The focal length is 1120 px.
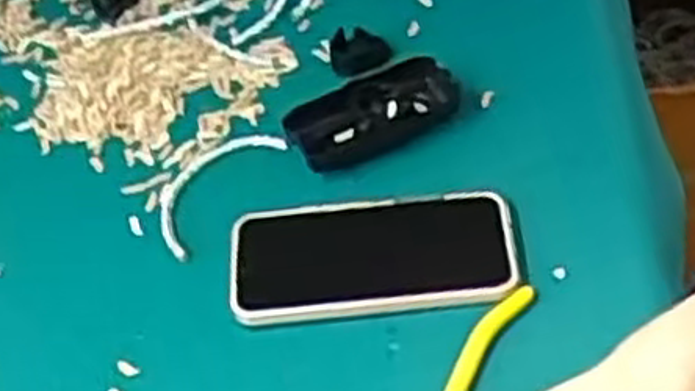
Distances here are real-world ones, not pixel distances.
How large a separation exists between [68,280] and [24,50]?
223 millimetres

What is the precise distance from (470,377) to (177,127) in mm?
282

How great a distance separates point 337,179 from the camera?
2.294ft

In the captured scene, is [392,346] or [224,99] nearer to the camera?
[392,346]

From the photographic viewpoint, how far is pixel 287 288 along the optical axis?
0.63 m

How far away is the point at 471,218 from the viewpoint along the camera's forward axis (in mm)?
661

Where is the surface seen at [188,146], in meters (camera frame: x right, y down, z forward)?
(-0.103, -0.032, 0.740)

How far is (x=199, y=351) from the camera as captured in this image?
63.1 centimetres

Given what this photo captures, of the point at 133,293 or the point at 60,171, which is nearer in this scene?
the point at 133,293

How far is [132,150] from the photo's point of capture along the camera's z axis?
2.446 feet

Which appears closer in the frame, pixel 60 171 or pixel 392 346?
pixel 392 346

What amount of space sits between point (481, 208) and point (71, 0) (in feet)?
1.21

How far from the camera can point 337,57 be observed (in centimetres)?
76.6

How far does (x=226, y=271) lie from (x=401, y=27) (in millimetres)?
227

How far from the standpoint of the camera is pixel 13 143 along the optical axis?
76.2cm

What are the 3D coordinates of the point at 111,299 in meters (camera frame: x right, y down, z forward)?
(-0.138, 0.061, 0.666)

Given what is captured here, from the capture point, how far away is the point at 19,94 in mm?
794

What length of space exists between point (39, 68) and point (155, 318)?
0.25 meters

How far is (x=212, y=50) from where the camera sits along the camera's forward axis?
31.23 inches

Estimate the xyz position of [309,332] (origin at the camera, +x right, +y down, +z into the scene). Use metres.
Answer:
(-0.021, 0.077, 0.630)

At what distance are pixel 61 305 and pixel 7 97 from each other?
0.622 feet
